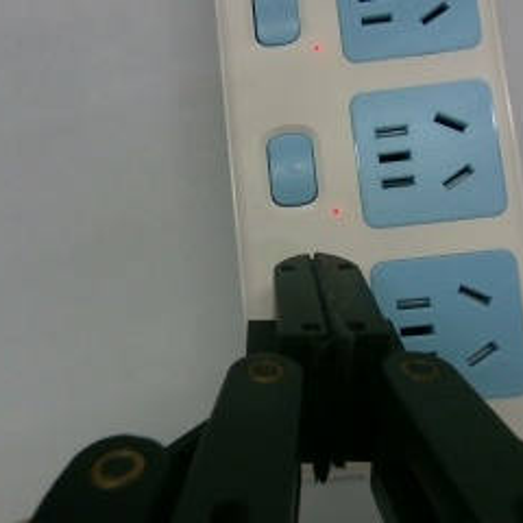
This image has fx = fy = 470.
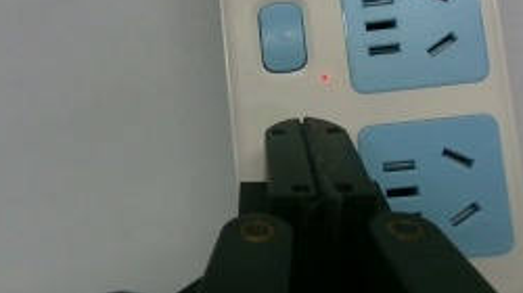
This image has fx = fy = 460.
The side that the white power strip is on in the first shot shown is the right.
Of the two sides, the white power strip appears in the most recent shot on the right.
